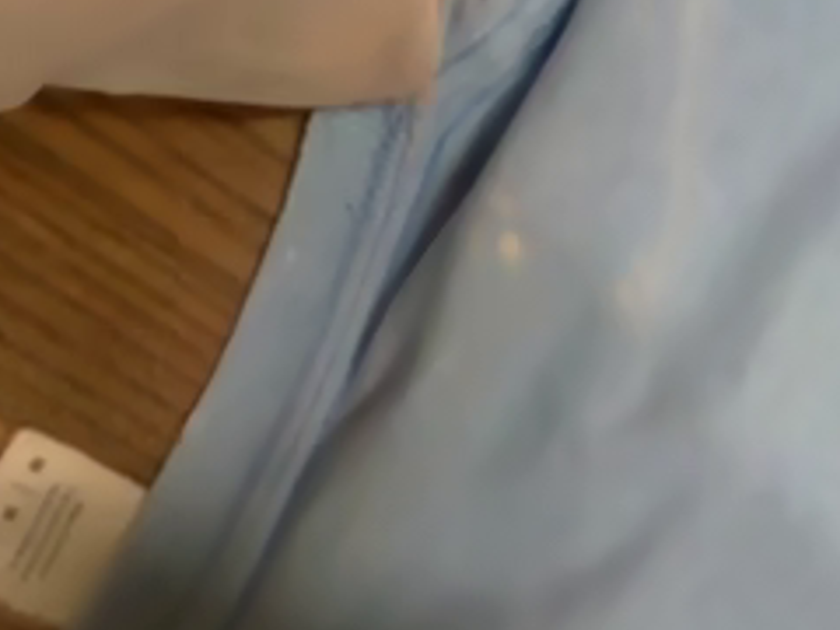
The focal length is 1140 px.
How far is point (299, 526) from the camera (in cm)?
18.7
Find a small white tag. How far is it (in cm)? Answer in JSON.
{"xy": [57, 509], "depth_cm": 18.1}
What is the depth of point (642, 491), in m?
0.20
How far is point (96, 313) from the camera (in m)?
0.18
